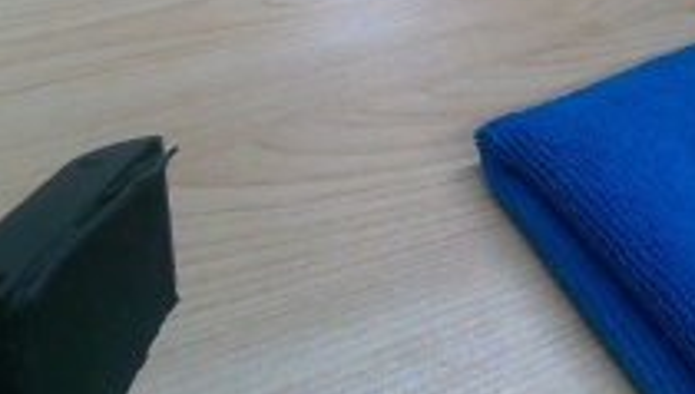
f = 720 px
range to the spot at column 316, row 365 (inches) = 6
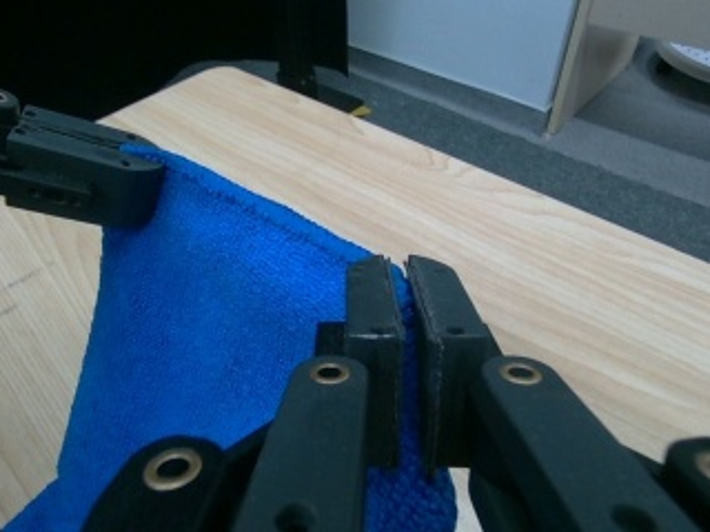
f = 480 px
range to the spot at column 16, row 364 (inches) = 11
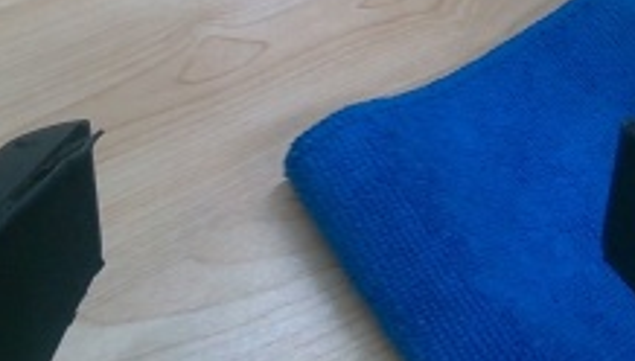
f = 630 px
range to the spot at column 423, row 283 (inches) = 6
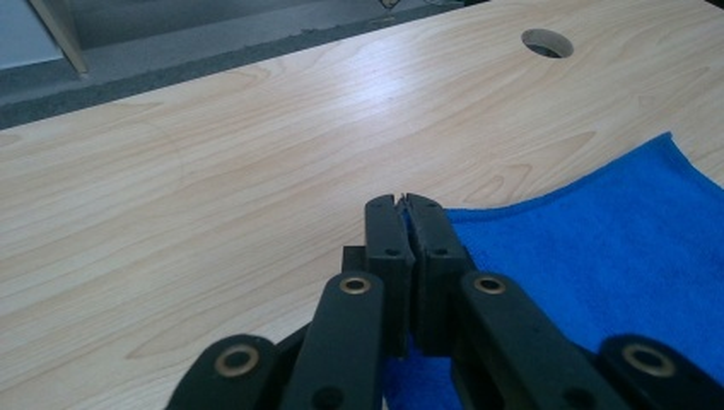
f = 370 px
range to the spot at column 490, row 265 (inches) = 8
